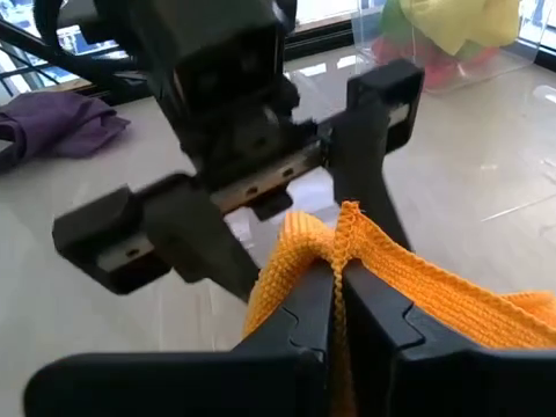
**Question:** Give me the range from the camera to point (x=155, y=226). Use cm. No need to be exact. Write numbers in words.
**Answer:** Fifteen centimetres

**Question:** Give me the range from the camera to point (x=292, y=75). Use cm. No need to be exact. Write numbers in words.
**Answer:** Fifty-three centimetres

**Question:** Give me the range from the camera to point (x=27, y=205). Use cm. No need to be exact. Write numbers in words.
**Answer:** Thirty-nine centimetres

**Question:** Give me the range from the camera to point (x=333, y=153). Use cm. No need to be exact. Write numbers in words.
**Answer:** Eighteen centimetres

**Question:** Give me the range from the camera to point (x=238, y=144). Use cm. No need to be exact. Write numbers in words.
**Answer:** Seventeen centimetres

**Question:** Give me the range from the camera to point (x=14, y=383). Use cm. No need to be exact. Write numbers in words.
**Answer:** Twenty-four centimetres

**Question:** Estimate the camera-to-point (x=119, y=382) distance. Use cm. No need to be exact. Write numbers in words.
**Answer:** Four centimetres

